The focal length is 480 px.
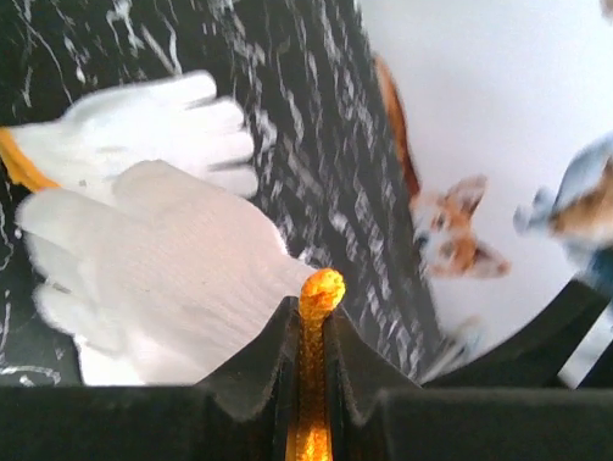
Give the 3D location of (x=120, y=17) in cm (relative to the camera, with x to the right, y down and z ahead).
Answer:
(-15.0, -17.1, 39.0)

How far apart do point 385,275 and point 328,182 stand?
149 millimetres

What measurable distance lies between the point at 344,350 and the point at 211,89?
0.388 metres

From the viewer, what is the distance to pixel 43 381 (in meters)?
0.301

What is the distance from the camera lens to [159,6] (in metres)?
0.421

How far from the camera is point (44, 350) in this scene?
11.99 inches

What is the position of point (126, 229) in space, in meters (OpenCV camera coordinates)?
(-0.069, 0.000, 0.184)

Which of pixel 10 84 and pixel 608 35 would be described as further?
pixel 608 35

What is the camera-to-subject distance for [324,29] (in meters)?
0.609

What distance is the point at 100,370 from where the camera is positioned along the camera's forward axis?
32.2 centimetres

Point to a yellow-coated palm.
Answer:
(166,270)

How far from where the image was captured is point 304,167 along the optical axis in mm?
532

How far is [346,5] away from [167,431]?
0.710 meters

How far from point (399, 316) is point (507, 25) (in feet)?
1.357

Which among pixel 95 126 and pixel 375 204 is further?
pixel 375 204

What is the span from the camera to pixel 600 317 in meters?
0.232

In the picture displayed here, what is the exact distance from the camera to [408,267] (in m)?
0.668

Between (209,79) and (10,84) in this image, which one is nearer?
(10,84)
